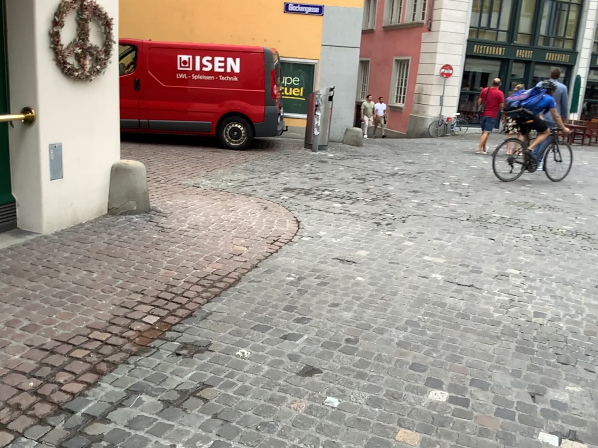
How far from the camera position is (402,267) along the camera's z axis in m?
4.56

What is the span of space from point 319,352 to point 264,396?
52 cm

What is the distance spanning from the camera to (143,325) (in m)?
3.37

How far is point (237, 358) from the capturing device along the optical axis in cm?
306

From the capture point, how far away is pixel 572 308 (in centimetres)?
389

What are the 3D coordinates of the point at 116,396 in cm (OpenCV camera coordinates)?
(-82, 78, 266)

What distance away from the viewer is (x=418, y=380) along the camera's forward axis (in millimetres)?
2884

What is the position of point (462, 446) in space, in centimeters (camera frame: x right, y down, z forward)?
(67, 90, 238)

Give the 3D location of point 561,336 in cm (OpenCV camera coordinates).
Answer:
(156, 67, 345)

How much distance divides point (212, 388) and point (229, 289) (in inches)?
51.0

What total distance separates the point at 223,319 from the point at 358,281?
114 cm

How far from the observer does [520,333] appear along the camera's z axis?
3460mm

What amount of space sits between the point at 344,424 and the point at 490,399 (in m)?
0.74

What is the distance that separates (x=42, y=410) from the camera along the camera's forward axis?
2538 mm

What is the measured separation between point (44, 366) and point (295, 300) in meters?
1.56

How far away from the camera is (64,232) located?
194 inches

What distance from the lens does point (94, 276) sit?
4.04m
